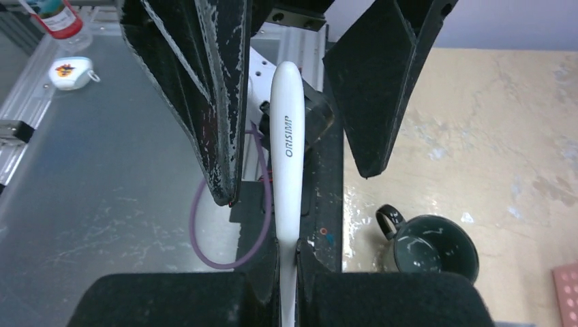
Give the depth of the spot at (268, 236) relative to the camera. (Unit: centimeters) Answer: From where the picture was taken, the spot at (268, 236) is about 42.3 centimeters away.
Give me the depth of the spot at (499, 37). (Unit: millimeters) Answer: The camera is separated from the spot at (499, 37) by 566 millimeters.
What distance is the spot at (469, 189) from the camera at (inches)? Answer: The depth of the spot at (469, 189) is 17.5 inches.
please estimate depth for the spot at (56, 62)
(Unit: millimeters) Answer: Measured from the camera, the spot at (56, 62) is 552 millimeters away.
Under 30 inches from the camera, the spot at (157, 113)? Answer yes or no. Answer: Yes.
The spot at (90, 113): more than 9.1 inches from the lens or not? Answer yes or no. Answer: Yes.
